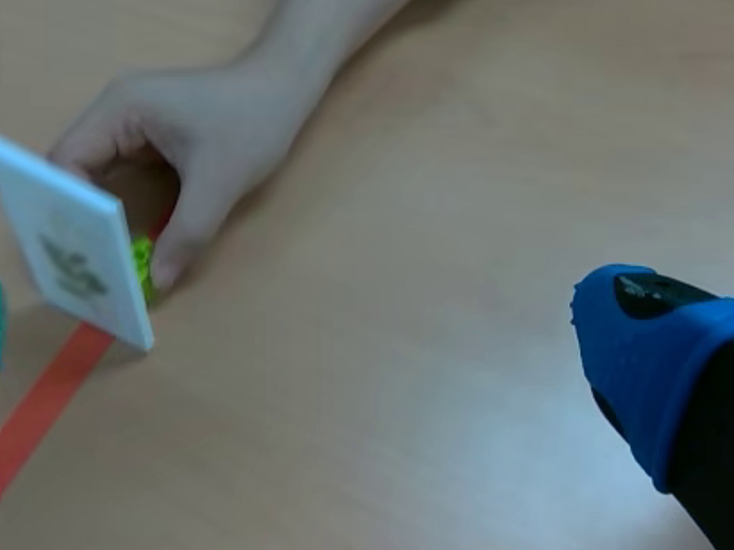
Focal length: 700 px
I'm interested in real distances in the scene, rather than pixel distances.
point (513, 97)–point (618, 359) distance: 346 millimetres
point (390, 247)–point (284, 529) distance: 149 millimetres
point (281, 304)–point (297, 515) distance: 102 millimetres
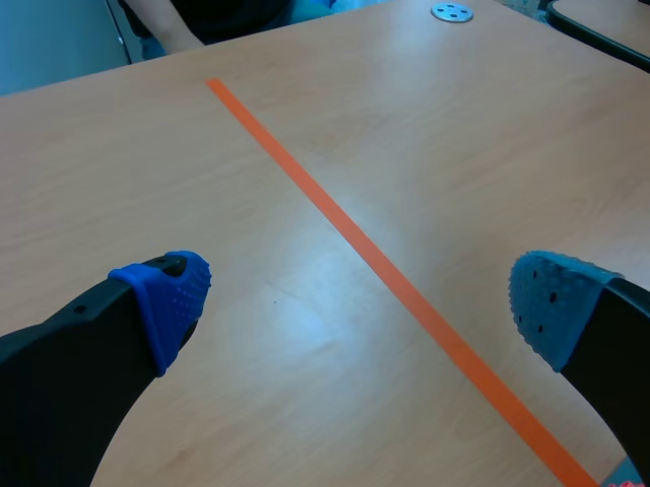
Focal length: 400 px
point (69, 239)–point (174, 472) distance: 236 millimetres
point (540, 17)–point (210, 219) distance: 780 millimetres
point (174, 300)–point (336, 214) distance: 314 millimetres
